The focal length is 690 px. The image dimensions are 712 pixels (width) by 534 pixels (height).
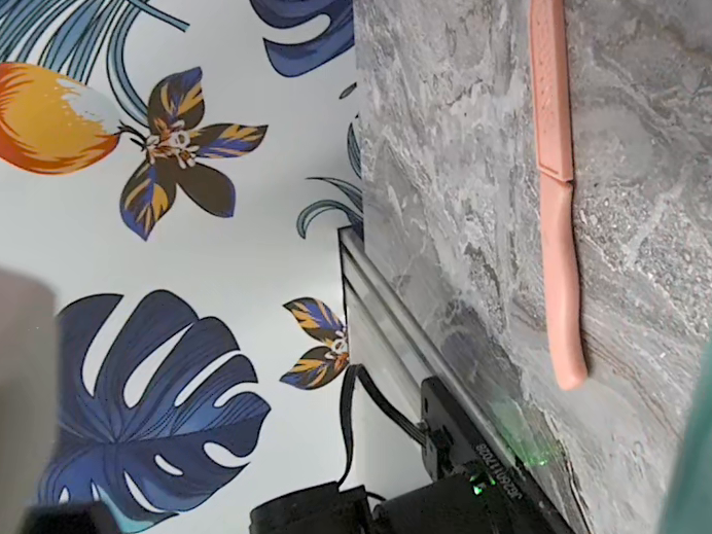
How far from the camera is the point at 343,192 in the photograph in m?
0.619

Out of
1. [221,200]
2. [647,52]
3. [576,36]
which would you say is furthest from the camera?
[221,200]

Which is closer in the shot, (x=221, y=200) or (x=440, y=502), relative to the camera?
(x=440, y=502)

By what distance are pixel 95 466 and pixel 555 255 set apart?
47.9 cm

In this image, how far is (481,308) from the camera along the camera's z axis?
0.384 metres

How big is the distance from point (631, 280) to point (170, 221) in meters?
0.418

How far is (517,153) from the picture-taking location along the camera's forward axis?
0.314 meters

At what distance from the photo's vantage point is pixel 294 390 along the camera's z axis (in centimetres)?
67.5

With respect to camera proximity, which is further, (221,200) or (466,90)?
(221,200)

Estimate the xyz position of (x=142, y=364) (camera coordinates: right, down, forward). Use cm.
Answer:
(-15.6, 6.9, 62.2)

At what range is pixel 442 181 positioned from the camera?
0.407 meters

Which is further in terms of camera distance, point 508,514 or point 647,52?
point 508,514

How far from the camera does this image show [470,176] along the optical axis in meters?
0.366

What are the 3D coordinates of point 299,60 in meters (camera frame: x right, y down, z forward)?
(-0.039, -0.152, 0.568)

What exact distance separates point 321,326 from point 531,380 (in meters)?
0.342

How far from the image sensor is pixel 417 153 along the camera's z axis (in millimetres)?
436

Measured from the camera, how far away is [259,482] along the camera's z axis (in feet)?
2.287

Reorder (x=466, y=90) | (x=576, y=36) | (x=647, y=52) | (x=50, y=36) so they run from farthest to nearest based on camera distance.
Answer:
(x=50, y=36)
(x=466, y=90)
(x=576, y=36)
(x=647, y=52)

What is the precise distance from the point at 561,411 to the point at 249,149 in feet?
1.161

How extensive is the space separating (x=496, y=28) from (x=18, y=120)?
14.00 inches

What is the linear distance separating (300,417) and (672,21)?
1.796 ft

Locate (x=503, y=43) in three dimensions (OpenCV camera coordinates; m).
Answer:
(0.067, -0.096, 0.308)

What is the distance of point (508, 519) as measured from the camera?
363mm
